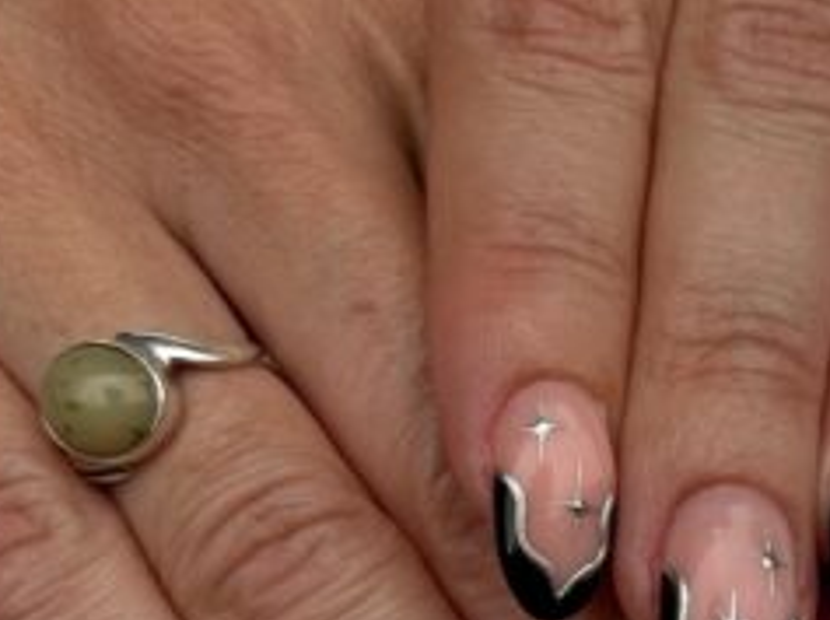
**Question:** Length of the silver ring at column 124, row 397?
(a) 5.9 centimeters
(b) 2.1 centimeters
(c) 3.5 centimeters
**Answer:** b

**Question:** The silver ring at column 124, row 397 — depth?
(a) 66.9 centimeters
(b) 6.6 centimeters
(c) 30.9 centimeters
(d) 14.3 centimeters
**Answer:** c

